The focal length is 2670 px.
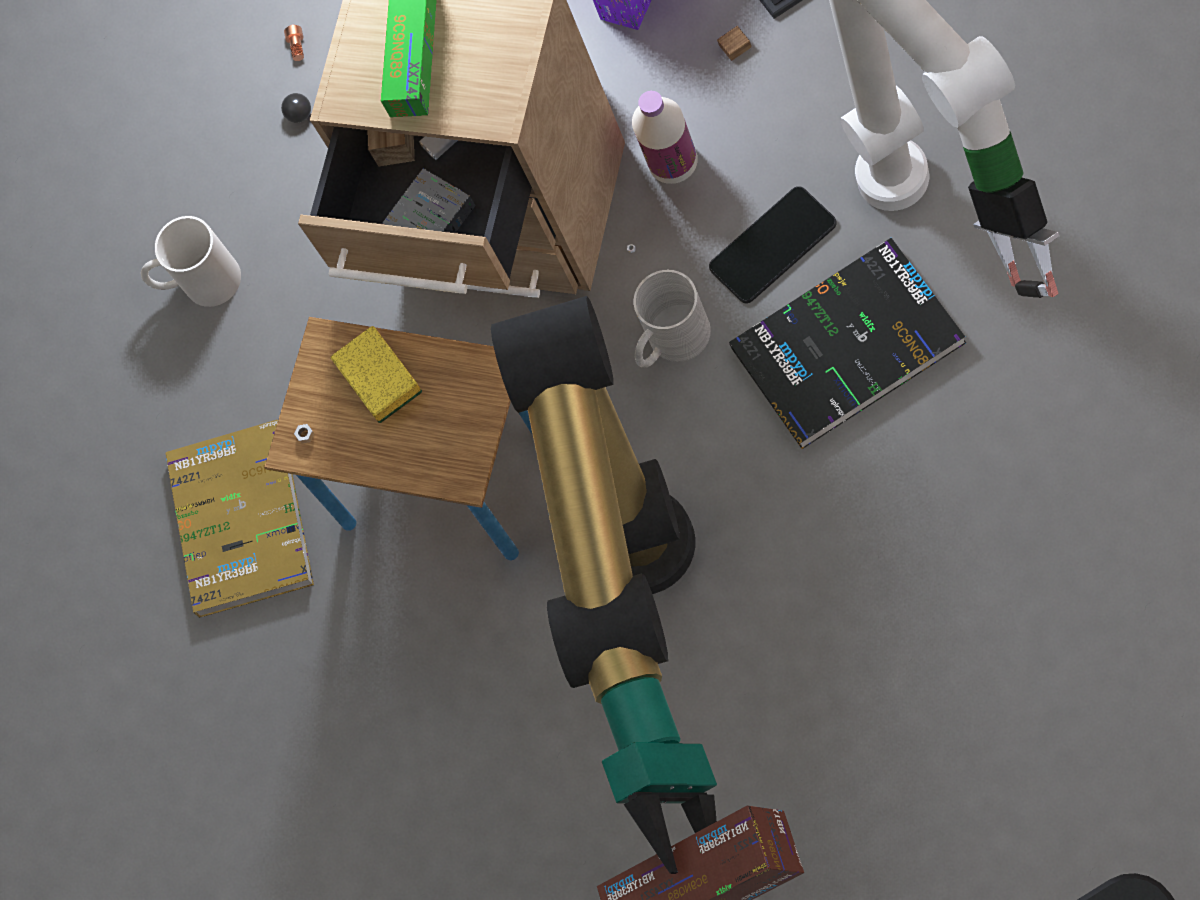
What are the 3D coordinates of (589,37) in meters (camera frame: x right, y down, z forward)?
(-0.014, -0.549, 3.550)

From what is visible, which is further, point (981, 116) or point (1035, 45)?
point (1035, 45)

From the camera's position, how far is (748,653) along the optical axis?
10.536 feet

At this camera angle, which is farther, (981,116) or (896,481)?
(896,481)

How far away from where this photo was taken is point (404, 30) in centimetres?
306.7

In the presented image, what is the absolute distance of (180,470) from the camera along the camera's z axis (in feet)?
11.215

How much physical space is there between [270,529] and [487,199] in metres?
0.525

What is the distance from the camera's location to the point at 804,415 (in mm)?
3281

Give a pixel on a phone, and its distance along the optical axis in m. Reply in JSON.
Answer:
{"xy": [772, 244], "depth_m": 3.383}

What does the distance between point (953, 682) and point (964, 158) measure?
2.251 feet

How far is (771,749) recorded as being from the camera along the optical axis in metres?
3.165

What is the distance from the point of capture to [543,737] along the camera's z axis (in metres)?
3.225

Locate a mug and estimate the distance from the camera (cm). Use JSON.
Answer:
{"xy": [194, 262], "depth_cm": 354.4}

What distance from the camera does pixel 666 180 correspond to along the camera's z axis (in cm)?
344.3

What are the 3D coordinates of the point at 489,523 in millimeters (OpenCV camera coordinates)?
(-132, 88, 3186)

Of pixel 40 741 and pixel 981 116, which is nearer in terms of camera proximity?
pixel 981 116

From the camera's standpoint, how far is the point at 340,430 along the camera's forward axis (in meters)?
3.142

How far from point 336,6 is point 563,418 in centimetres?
102.5

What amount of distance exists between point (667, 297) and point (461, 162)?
1.106 ft
